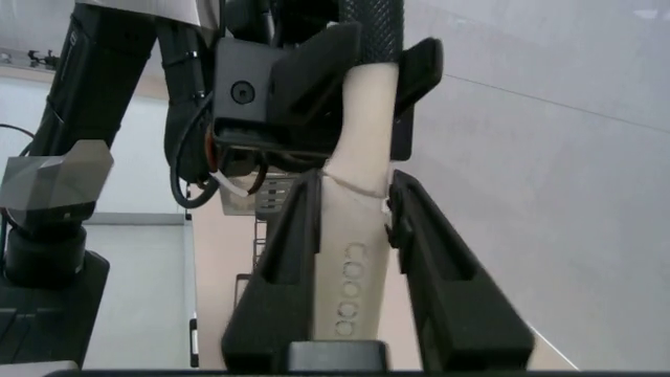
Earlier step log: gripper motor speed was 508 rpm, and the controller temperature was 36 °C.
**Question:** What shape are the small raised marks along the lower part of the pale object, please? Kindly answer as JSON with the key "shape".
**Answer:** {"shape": "round"}

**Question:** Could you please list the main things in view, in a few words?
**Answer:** Robot arms, black grippers, a cream-coloured object, cables

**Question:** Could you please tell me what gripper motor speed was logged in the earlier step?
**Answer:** The logged gripper motor speed was 508 rpm.

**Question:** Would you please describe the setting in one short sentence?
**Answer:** It is an indoor space with robotic equipment and plain, pale surfaces.

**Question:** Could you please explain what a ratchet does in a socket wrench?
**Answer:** It lets the wrench turn a fastener in one direction while the handle swings back freely in the other.

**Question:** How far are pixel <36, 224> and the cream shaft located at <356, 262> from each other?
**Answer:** ~468 millimetres

